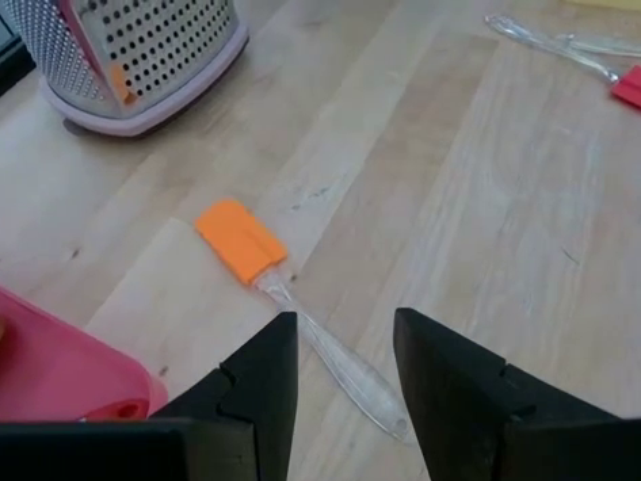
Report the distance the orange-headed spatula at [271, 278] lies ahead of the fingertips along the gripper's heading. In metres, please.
0.140
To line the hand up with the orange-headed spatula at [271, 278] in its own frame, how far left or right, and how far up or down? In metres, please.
left by 0.028 / down by 0.049
